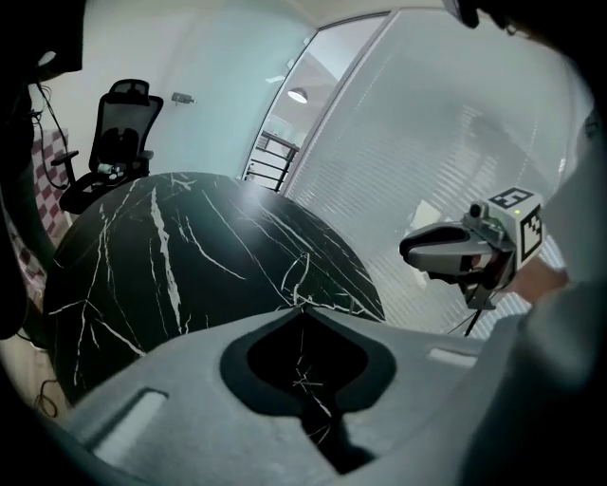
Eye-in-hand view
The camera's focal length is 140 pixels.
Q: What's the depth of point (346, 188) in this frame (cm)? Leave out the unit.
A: 64.2
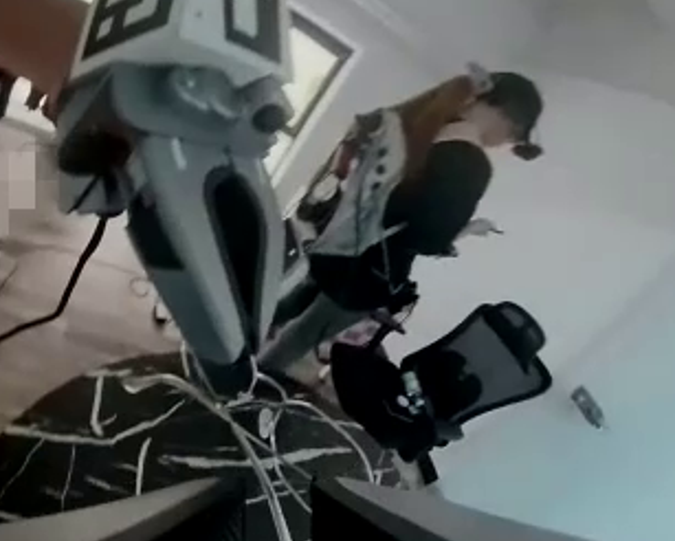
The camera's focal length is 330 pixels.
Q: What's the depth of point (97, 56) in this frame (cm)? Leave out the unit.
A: 9.8
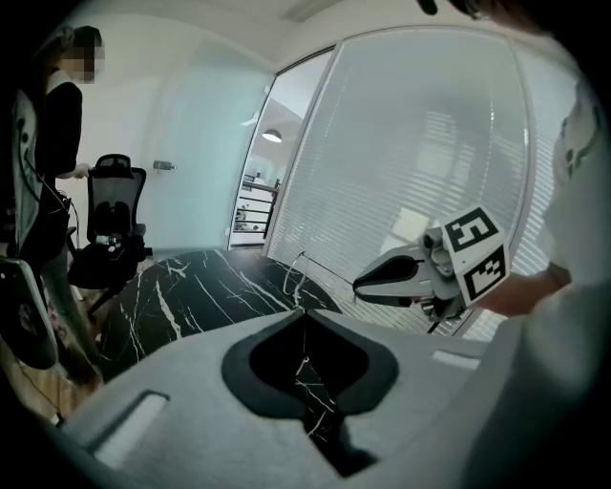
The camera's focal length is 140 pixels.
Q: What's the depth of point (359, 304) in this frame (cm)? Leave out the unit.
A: 58.8
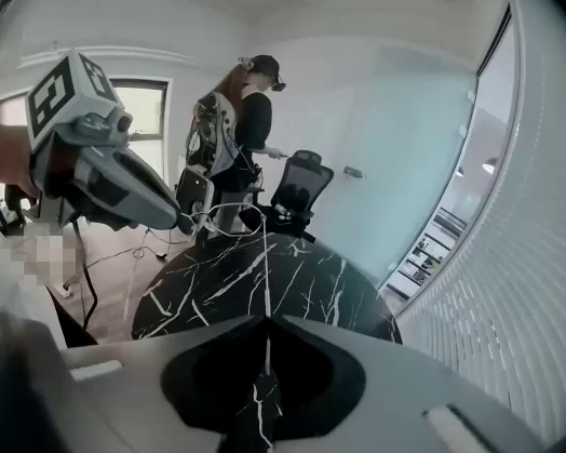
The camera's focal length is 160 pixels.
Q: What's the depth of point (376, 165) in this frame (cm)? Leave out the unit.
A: 141.5
